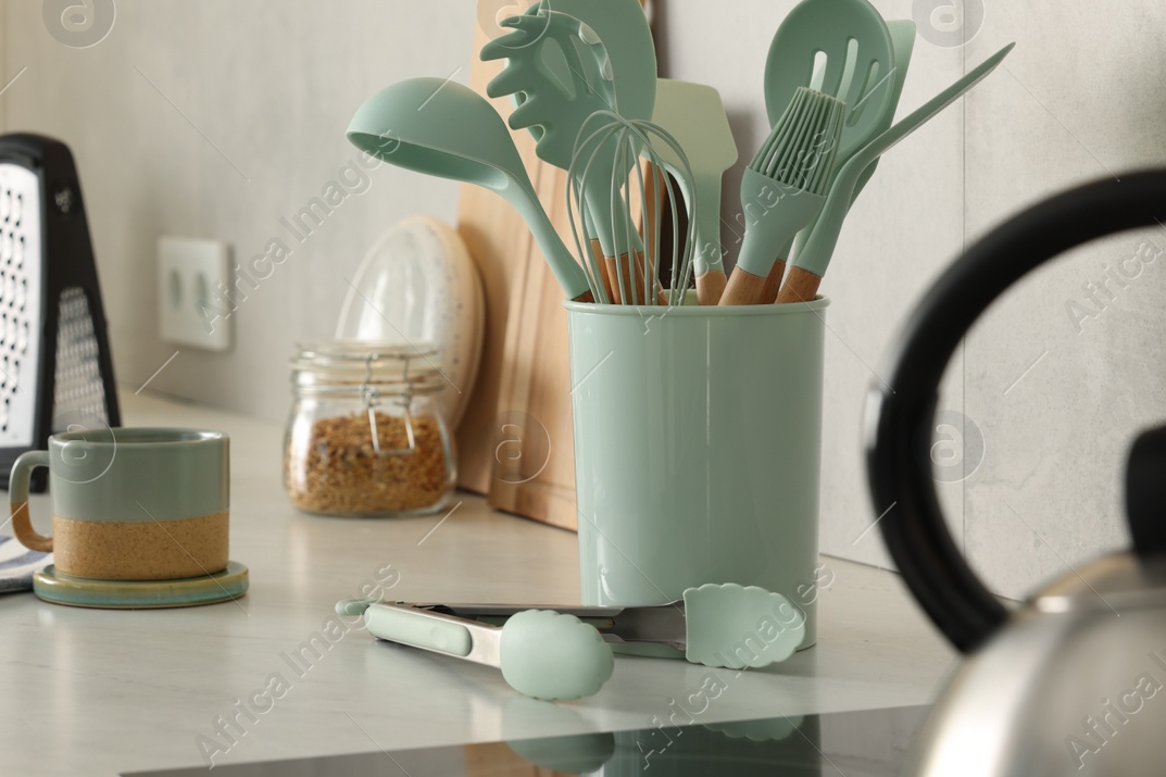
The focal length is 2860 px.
camera to the box grater distance pls
(1) 1.9 m
(2) 0.9 m
(3) 4.1 m
(4) 0.4 m
(1)
I'm checking: the mint green utensil holder further than 0.6 m from the camera?
(1) Yes
(2) No
(1)
From this vantage point, how far off is the silicone slotted spoon near (836, 66)?
(1) 0.9 m
(2) 0.6 m
(3) 1.4 m
(3)
If you measured from the camera, would pixel (1117, 70) or pixel (429, 411) be closer?
(1) pixel (1117, 70)
(2) pixel (429, 411)
(1)
